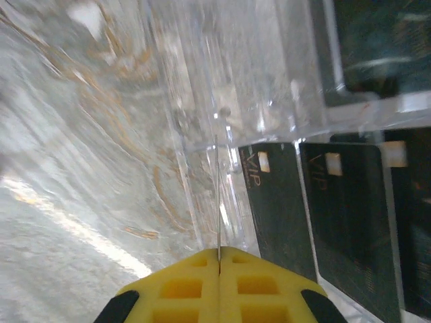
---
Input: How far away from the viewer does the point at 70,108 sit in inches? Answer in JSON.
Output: {"answer_in": 6.8}
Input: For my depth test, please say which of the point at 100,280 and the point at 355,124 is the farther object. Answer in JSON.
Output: {"answer": "point at 100,280"}
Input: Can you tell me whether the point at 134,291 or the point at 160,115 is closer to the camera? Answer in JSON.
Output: {"answer": "point at 134,291"}
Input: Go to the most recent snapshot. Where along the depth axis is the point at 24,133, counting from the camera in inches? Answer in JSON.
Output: {"answer_in": 6.7}
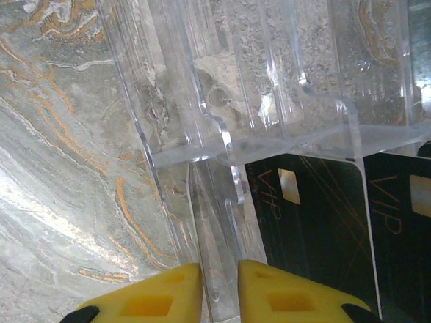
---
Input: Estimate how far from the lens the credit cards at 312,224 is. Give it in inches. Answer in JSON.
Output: {"answer_in": 3.6}
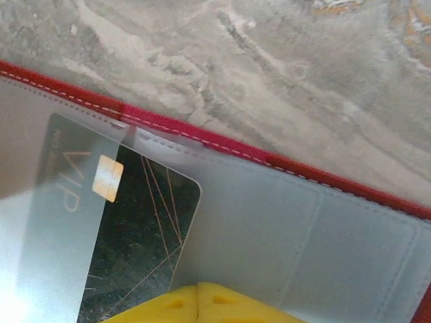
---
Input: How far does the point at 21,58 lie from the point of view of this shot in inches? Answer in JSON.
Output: {"answer_in": 4.2}
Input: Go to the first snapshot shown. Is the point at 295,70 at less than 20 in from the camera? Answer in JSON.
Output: {"answer": true}
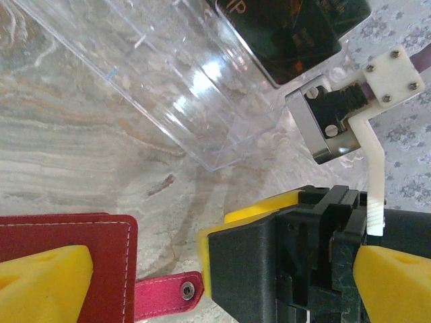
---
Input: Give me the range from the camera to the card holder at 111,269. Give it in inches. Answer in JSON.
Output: {"answer_in": 3.8}
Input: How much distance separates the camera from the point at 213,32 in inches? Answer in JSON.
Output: {"answer_in": 9.5}
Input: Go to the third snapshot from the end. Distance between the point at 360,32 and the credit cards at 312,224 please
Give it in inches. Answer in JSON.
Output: {"answer_in": 3.9}
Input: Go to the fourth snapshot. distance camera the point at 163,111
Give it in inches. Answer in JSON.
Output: {"answer_in": 7.4}
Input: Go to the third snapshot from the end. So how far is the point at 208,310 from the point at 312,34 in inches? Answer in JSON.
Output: {"answer_in": 5.8}
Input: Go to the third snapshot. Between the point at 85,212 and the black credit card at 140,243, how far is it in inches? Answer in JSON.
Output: {"answer_in": 0.8}
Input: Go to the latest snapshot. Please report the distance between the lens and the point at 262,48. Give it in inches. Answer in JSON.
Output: {"answer_in": 7.2}
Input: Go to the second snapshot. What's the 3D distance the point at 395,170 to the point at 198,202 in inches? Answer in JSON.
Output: {"answer_in": 3.4}
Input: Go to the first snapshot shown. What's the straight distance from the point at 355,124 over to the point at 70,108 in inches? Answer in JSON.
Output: {"answer_in": 6.7}
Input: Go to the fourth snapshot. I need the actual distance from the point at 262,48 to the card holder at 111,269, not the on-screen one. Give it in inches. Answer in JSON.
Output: {"answer_in": 6.4}
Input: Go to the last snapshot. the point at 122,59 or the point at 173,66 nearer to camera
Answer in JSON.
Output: {"answer": "point at 122,59"}
